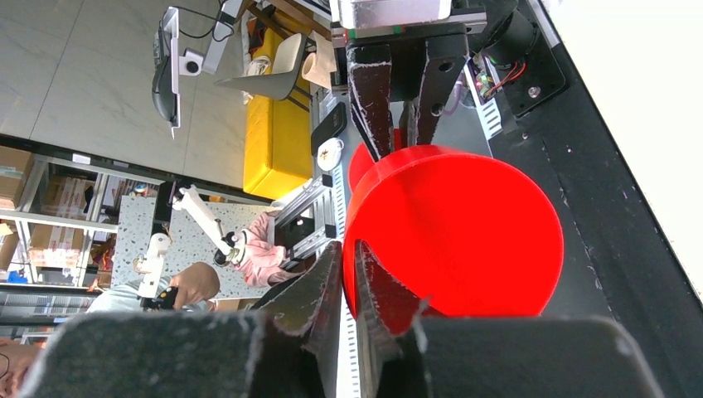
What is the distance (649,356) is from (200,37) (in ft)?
2.783

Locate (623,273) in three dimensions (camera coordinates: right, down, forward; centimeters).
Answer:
(25.8, 6.8, 33.7)

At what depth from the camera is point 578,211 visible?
14.99 inches

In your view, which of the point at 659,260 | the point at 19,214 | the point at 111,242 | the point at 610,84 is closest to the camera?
the point at 659,260

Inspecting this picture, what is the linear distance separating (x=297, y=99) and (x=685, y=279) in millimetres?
2599

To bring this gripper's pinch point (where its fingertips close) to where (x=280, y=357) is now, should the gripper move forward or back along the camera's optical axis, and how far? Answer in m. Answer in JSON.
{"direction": "back", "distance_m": 0.105}

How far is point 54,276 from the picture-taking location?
283.1 centimetres

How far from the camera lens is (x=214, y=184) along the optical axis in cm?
267.7

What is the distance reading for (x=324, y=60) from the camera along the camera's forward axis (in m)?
0.785

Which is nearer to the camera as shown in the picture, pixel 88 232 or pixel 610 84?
pixel 610 84

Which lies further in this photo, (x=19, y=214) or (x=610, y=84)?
(x=19, y=214)

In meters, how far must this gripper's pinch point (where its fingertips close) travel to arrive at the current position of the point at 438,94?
0.109

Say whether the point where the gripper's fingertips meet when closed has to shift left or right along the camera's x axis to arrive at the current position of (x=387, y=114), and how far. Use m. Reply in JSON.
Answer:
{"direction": "right", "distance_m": 0.022}

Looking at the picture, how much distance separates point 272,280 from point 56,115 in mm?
2193

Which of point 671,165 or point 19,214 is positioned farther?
point 19,214

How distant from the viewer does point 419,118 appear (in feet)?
0.710

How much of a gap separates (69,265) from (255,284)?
2.281 metres

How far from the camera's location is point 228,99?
3044 mm

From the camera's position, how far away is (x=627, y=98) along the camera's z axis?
14.33 inches

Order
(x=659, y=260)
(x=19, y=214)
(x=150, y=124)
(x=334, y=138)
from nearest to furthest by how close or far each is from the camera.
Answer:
1. (x=659, y=260)
2. (x=334, y=138)
3. (x=19, y=214)
4. (x=150, y=124)

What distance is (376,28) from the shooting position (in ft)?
0.578

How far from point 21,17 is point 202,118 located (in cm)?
119.3

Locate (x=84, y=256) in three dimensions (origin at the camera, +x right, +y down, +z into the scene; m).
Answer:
(-1.834, 0.374, 2.431)

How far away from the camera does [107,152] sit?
230.1cm

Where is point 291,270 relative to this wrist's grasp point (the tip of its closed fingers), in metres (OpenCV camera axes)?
(-0.153, 0.157, 0.763)

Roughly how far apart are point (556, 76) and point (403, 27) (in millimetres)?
340

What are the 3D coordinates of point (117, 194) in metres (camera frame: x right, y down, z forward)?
(-1.629, -0.054, 2.461)
